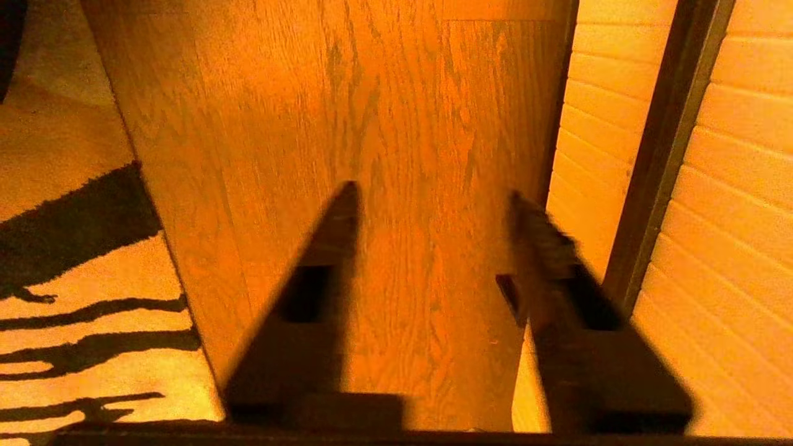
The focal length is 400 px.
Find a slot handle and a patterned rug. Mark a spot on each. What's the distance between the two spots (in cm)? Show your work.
Slot handle: pixel (663, 142), depth ≈ 22.2 cm
Patterned rug: pixel (75, 247), depth ≈ 47.1 cm
Difference across the image ≈ 54.1 cm
Depth difference = 47.1 - 22.2 = 24.9 cm
Total distance = sqrt(difference across the image^2 + depth difference^2) = sqrt(54.1^2 + 24.9^2) = 59.6 cm
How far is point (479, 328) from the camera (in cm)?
60.0
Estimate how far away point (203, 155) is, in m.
0.444
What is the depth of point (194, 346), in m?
0.558
